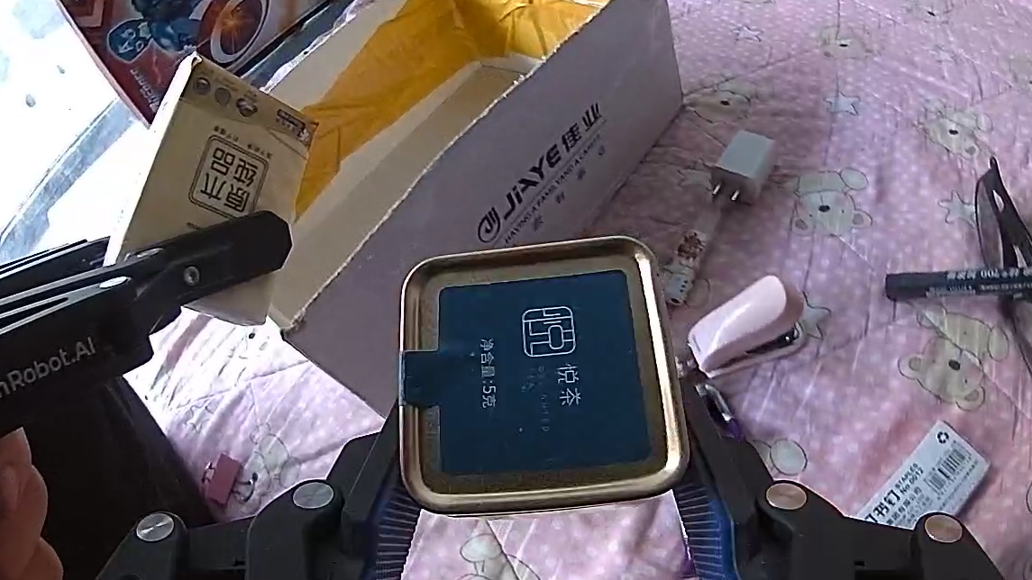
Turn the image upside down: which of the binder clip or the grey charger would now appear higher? the binder clip
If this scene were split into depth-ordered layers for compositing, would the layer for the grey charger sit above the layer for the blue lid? no
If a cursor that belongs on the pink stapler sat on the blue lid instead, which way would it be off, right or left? left
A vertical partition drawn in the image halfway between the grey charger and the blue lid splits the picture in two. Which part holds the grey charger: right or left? right
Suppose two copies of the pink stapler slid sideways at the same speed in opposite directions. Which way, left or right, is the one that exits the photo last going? left
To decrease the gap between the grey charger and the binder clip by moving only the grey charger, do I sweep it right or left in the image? left
